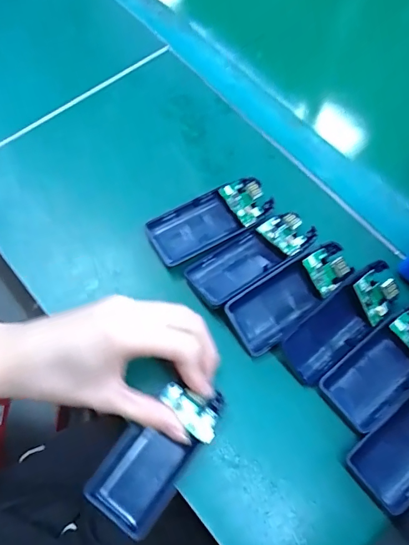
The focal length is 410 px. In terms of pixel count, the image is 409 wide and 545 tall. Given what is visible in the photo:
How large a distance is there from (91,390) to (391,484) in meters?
0.204

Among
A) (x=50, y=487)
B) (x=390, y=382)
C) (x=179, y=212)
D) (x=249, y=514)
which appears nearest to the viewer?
(x=249, y=514)

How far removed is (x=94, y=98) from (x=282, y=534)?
40.0cm

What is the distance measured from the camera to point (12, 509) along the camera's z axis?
365 millimetres

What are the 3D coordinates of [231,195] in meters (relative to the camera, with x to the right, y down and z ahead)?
(0.022, -0.062, 0.344)

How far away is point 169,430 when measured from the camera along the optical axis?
0.258 metres

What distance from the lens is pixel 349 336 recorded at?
1.017ft

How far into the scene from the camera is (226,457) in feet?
0.900

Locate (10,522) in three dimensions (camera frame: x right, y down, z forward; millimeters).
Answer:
(-177, 228, 358)

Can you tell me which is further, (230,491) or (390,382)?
(390,382)

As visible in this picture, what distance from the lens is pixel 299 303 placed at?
1.044ft

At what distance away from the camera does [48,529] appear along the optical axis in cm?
36.4

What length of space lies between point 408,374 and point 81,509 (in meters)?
0.317

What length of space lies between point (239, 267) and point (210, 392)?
0.353 feet

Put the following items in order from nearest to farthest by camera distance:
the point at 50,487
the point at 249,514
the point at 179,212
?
the point at 249,514 → the point at 179,212 → the point at 50,487

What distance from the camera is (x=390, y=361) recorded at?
0.994 ft

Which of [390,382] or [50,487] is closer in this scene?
[390,382]

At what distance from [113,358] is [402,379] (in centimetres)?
20.6

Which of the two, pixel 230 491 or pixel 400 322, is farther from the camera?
pixel 400 322

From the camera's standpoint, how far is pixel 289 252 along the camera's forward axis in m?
0.316

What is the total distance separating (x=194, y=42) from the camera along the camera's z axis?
0.440 m

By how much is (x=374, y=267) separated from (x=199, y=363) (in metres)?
0.150

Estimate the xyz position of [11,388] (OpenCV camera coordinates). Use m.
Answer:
(-0.116, 0.070, 0.241)
